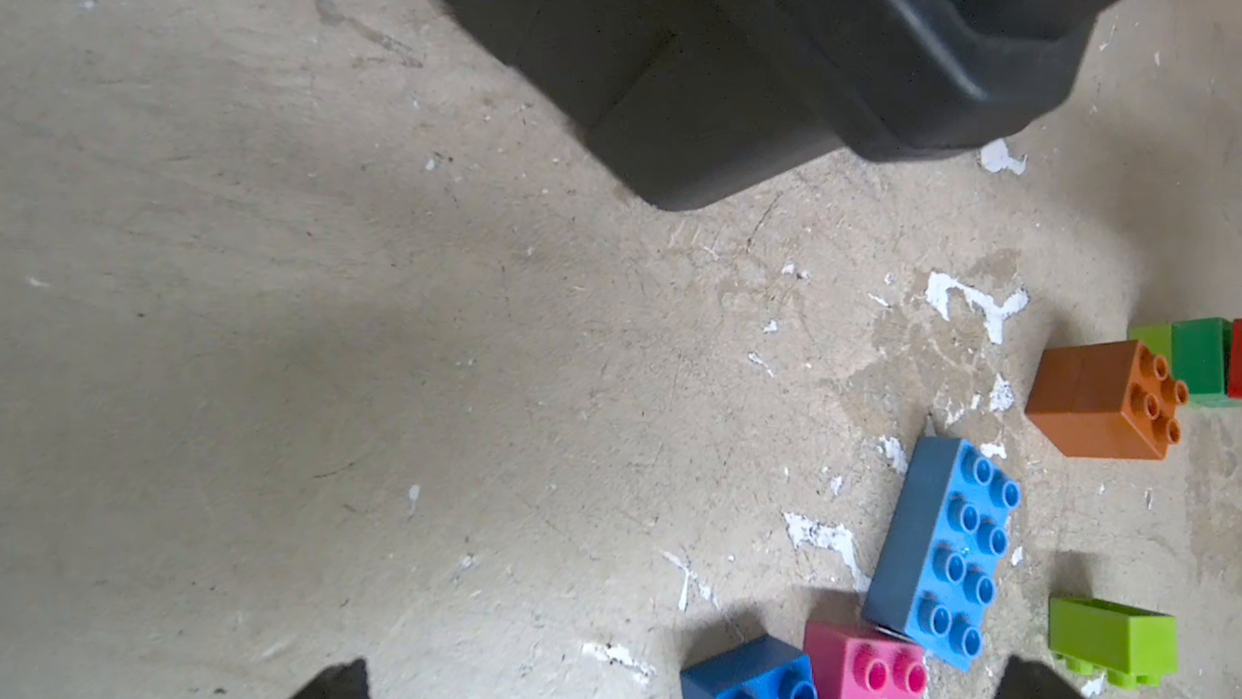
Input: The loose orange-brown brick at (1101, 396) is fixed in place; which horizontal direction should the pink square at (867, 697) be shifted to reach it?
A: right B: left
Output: A
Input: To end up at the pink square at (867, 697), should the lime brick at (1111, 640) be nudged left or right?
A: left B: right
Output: A
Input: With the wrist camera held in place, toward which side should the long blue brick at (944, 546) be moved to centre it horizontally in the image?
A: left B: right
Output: A
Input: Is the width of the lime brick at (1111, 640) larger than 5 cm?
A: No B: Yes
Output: A
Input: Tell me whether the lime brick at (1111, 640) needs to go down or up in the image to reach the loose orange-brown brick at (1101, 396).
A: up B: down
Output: A
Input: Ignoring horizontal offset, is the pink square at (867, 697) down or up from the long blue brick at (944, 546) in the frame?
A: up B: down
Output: B
